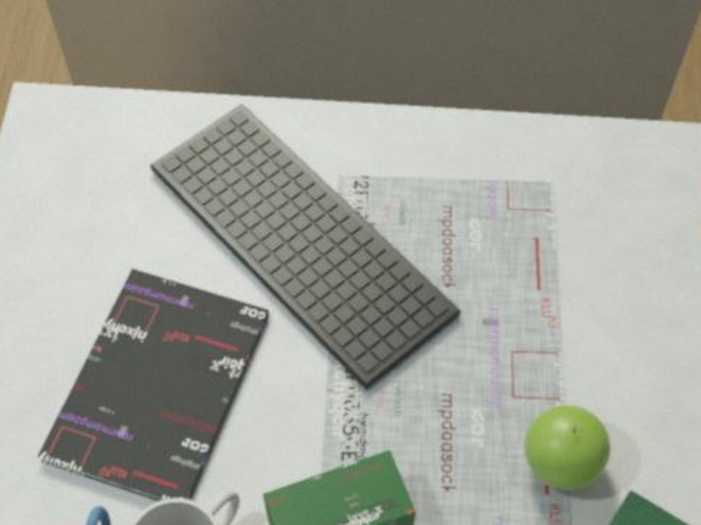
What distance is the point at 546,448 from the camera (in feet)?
3.476

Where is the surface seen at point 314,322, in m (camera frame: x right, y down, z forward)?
(-0.037, 0.061, 1.185)

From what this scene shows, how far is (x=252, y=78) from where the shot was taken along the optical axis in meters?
1.606

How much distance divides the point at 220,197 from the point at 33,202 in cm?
20.8

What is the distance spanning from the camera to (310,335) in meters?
1.196

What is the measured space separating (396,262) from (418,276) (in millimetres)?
28

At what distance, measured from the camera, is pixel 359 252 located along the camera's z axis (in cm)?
122.5

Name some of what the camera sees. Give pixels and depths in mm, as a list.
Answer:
- keyboard (305, 245): 1230 mm
- book (156, 387): 1149 mm

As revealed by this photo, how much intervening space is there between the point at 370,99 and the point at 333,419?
61.4 cm

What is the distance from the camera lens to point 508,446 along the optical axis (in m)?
1.129

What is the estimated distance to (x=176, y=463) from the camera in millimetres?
1107

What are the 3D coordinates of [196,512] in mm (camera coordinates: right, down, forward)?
(-136, 220, 1017)

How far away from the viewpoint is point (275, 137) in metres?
1.307

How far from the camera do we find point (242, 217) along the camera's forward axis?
4.093ft
